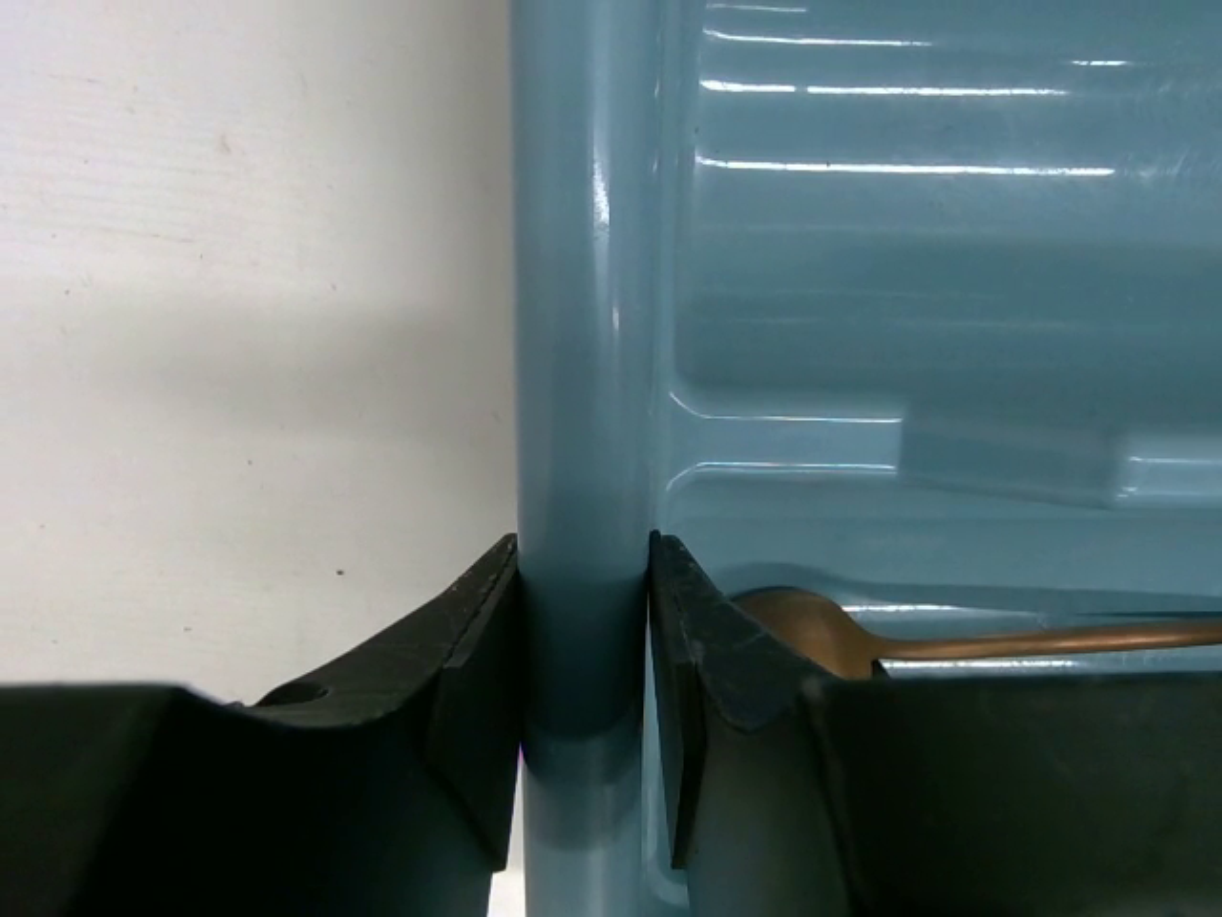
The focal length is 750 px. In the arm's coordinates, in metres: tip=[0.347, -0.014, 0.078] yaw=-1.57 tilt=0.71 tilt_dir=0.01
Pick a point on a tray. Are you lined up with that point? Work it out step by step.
Tray: at (573, 384)
Spot straight below the gripper: (587, 550)
Offset right in the picture ≈ 0.000 m
Offset up in the picture ≈ 0.035 m
Picture right, in the arm's axes = (cos(yaw), sin(yaw)) = (cos(-1.57), sin(-1.57)) = (0.001, -1.000)
Picture up, in the arm's axes = (-sin(yaw), cos(yaw)) = (1.000, 0.001)
Move = offset right × picture right + offset up × picture up = 0.000 × (0.001, -1.000) + 0.035 × (1.000, 0.001) = (0.035, 0.000) m
Target = tip + move = (0.347, -0.014) + (0.035, 0.000) = (0.382, -0.014) m
Length of the move = √(0.035² + 0.000²) = 0.035 m
Lined up (within 0.02 m)? 0.035 ≥ 0.02, so no
